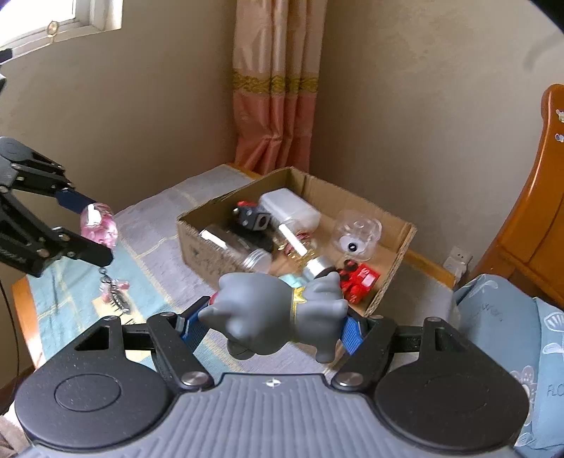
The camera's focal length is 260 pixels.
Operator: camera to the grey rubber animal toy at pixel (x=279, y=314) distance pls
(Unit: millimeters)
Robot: About 117 mm from the camera.
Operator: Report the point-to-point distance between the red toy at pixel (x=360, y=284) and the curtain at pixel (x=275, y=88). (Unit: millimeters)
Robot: It comes to 562 mm.
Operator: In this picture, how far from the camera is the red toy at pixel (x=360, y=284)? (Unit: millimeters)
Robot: Close to 309 mm.
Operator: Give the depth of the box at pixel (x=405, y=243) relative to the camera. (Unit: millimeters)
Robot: 342 mm, roughly.
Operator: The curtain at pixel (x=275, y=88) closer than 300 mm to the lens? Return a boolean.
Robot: false
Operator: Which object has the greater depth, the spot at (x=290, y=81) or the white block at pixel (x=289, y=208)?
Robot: The spot at (x=290, y=81) is the farther one.
